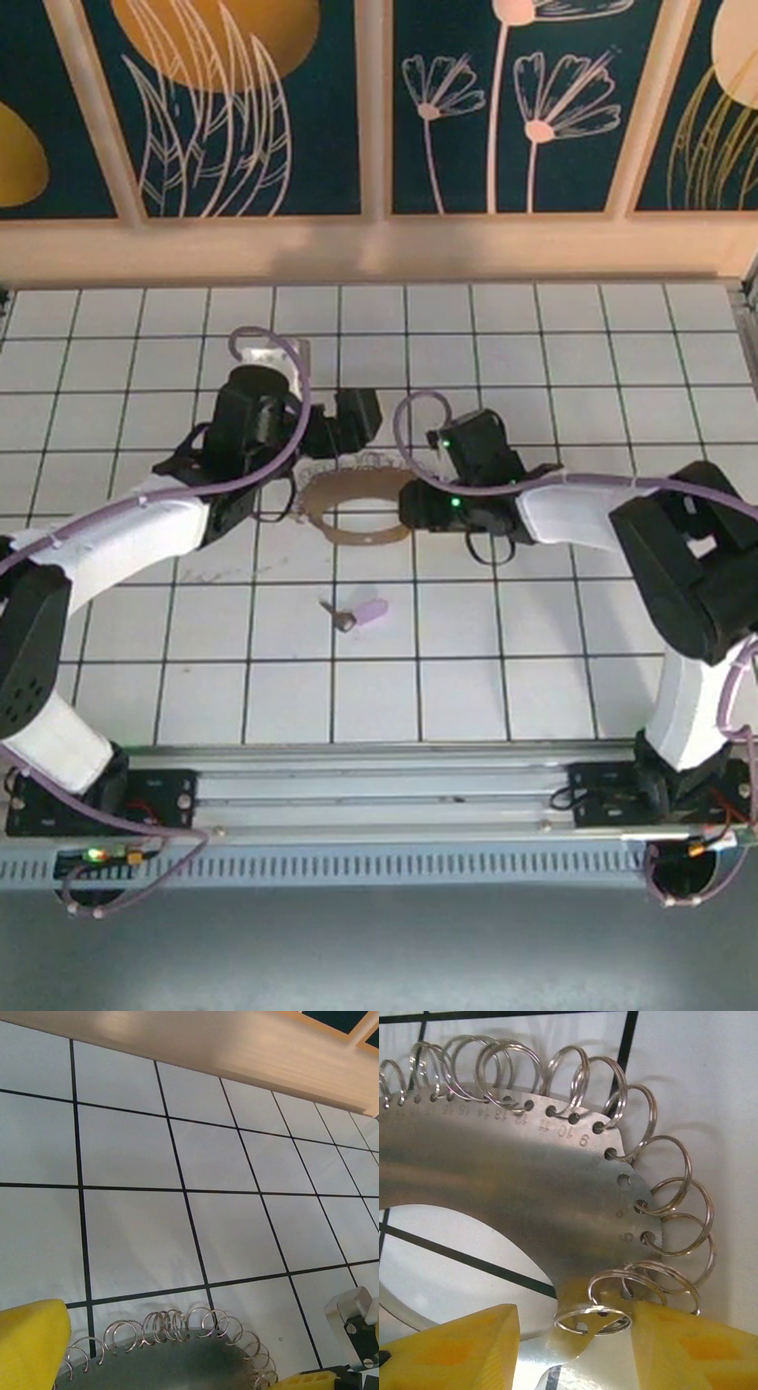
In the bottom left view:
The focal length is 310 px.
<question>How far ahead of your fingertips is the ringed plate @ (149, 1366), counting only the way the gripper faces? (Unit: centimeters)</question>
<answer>~8.0 cm</answer>
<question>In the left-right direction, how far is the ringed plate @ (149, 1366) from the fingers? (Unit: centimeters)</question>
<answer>left by 5.2 cm</answer>
